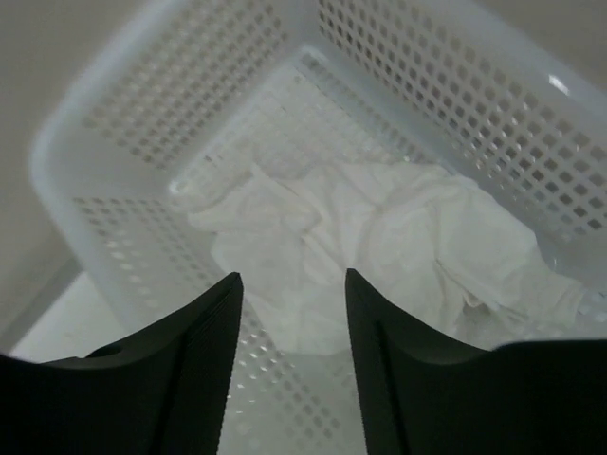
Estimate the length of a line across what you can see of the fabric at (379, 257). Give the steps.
Physical size ≈ 24.3 cm
Endpoints: (217, 262), (540, 253)
Size in pixels = √((540 - 217)² + (262 - 253)²) = 323 px
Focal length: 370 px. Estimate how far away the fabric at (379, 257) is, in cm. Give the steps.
Distance from the camera = focal length × physical size / size in pixels = 370 × 24.3 / 323 = 27.8 cm
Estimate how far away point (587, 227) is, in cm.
22.4
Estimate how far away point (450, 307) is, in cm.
25.6
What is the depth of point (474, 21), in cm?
19.5
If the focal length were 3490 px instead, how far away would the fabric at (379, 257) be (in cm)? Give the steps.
Distance from the camera = focal length × physical size / size in pixels = 3490 × 24.3 / 323 = 262.6 cm
